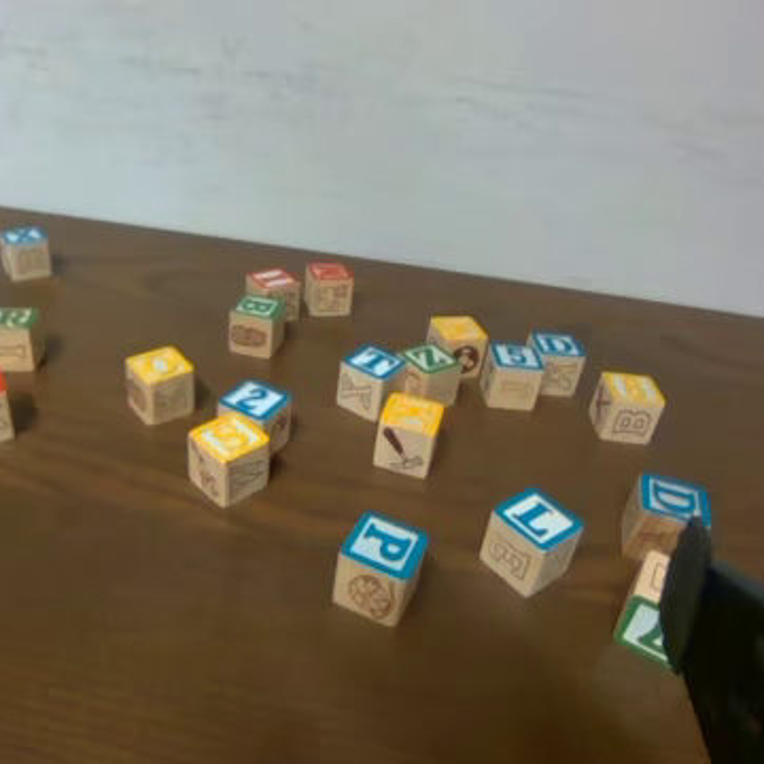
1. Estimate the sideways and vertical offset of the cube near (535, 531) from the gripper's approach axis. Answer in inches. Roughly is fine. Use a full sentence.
Aligning the claw with the cube near (535, 531) in the gripper's own frame takes 4 in to the right and 5 in down.
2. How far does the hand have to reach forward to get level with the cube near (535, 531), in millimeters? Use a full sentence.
Moving straight along its axis, the tool tip reaches the level of the cube near (535, 531) after 176 mm.
